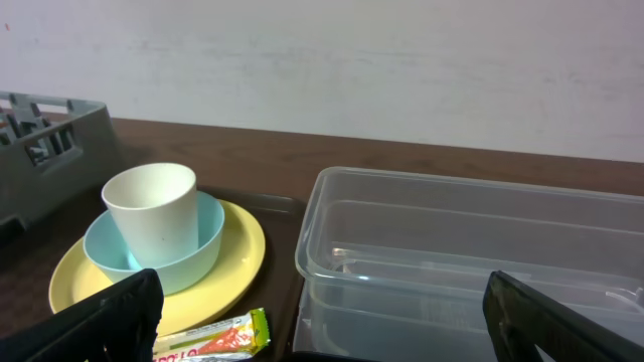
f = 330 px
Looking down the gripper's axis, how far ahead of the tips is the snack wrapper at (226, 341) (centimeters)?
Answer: 9.6 centimeters
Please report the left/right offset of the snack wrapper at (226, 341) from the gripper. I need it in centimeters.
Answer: left: 6.8 centimeters
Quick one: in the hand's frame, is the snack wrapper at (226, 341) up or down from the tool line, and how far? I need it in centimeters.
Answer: down: 13.7 centimeters
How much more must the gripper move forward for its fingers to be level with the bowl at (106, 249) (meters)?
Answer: 0.162 meters
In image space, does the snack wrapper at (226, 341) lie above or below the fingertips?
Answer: below
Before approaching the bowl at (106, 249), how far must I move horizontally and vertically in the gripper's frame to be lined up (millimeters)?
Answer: left: 189 millimeters; down: 104 millimeters
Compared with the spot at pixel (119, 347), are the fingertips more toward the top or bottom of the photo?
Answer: top
